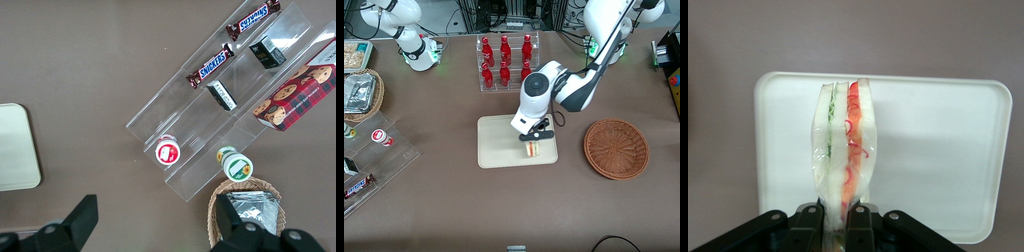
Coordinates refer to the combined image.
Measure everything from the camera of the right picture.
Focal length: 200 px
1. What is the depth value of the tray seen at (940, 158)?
Around 32 centimetres.
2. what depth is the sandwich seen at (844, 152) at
It's about 15 centimetres away.
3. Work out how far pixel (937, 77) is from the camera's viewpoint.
Depth: 30 centimetres.
